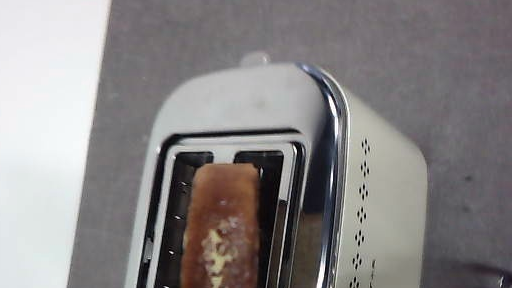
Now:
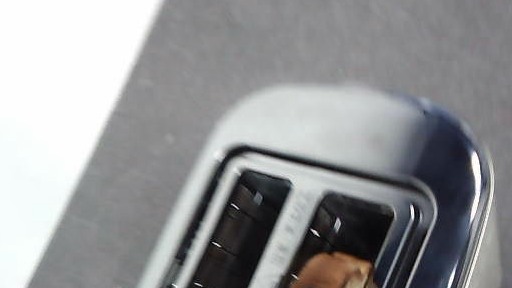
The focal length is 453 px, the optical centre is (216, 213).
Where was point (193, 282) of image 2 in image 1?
[166, 251]
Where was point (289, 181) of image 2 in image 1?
[210, 152]
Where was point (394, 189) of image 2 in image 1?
[280, 136]
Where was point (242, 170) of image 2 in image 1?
[176, 154]
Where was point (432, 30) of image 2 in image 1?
out of view
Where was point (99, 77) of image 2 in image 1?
[72, 103]
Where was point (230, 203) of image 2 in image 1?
[179, 182]
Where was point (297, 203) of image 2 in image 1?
hidden
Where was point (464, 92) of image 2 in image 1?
[372, 26]
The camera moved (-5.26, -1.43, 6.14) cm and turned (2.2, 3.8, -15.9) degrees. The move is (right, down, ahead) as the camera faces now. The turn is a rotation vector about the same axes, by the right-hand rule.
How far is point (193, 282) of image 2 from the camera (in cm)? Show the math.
In image 1: (166, 251)
Lens distortion: small
With the camera's turn undone = (166, 251) rotated by (-2.2, -3.8, 15.9) degrees = (124, 249)
Shift in x = 124 − 193 = -69 px
Pixels from centre = 124 − 216 = -92 px
Depth = (focal length × move right − pixels from centre × move ahead) / shift = (453 × (-5.26) − (-92) × 6.14) / (-69) = (-2382.78 − (-564.88)) / (-69) = -1817.9 / (-69) = 26.3 cm
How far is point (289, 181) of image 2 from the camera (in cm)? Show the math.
In image 1: (210, 152)
Lens distortion: small
With the camera's turn undone = (210, 152) rotated by (-2.2, -3.8, 15.9) degrees = (195, 166)
Shift in x = 195 − 289 = -94 px
Pixels from centre = 195 − 216 = -21 px
Depth = (focal length × move right − pixels from centre × move ahead) / shift = (453 × (-5.26) − (-21) × 6.14) / (-94) = (-2382.78 − (-128.94)) / (-94) = -2253.84 / (-94) = 24.0 cm
